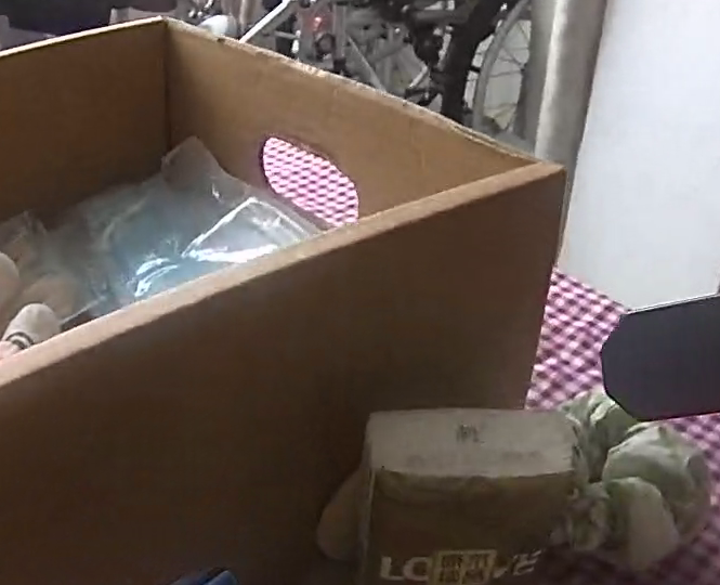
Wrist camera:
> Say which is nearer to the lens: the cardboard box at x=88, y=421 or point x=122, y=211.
The cardboard box at x=88, y=421
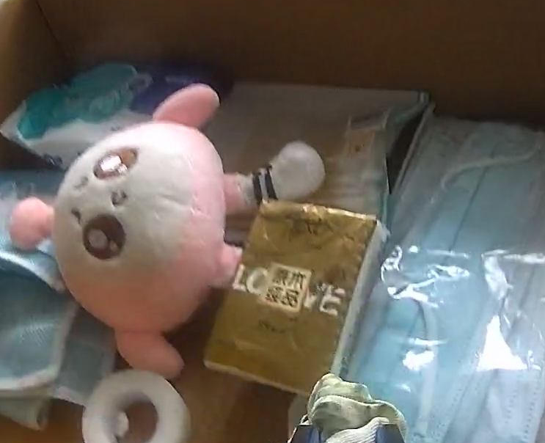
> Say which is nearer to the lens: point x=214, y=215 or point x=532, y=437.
Point x=532, y=437
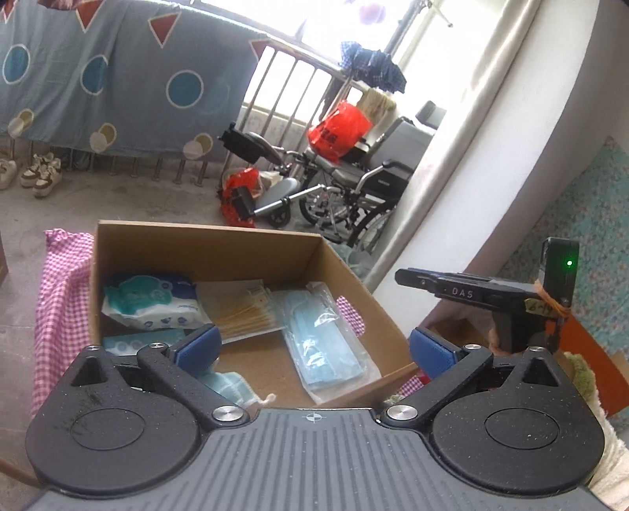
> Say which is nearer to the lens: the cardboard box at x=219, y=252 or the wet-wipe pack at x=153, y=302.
The wet-wipe pack
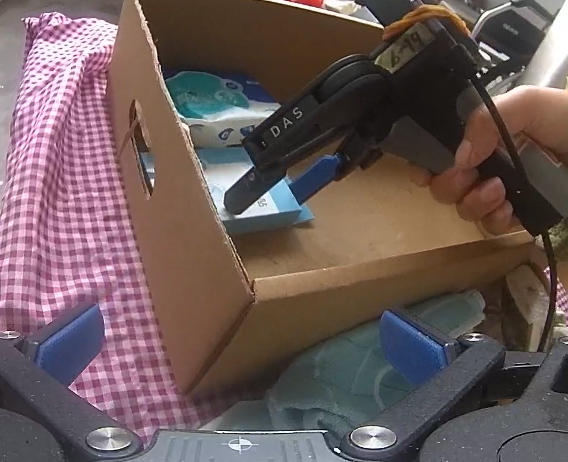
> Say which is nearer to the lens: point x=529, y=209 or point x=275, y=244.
Point x=529, y=209
